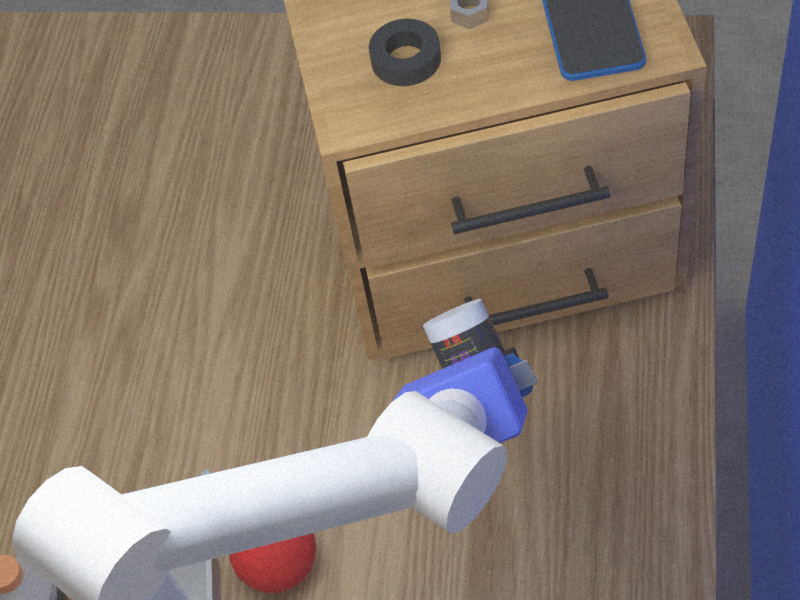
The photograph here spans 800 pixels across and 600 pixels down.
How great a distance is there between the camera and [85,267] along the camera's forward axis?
1.629 meters

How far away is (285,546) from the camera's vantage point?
1345 mm

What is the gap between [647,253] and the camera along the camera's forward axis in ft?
4.773

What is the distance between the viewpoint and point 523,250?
1.408m

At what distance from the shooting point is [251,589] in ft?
4.592

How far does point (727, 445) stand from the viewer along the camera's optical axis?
6.981ft

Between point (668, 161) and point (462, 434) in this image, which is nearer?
point (462, 434)

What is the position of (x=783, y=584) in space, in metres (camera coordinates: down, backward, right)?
(0.306, -1.622, 0.412)

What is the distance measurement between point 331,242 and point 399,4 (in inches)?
13.50

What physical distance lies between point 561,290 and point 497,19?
0.953 ft

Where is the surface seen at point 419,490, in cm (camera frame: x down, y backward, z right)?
(11.5, -91.1, 1.2)

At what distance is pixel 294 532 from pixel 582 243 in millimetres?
610

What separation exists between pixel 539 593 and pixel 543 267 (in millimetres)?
305

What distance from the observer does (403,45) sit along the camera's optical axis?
131.6cm

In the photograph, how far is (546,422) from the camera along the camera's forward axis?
1465mm

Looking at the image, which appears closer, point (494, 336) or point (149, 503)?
point (149, 503)

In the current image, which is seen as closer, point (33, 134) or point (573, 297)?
point (573, 297)
